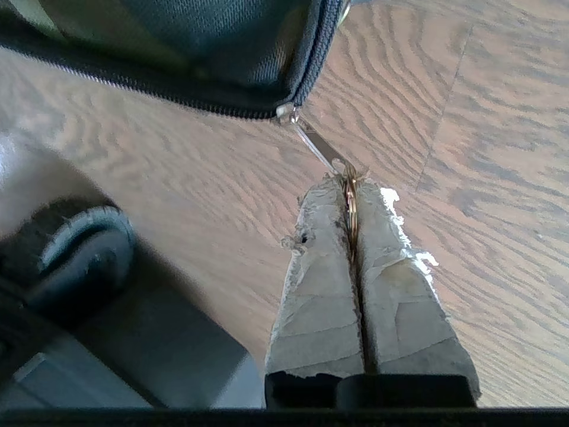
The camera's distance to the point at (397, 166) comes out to 305 mm.
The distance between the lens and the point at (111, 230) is 502 mm.
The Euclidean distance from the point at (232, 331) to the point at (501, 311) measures 393 mm.
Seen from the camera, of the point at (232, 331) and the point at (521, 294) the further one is the point at (232, 331).
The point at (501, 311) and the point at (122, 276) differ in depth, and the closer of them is the point at (501, 311).
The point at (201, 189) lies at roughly 434 mm from the camera.
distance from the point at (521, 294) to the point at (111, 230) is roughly 469 mm
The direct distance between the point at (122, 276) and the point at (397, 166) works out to 406 mm.
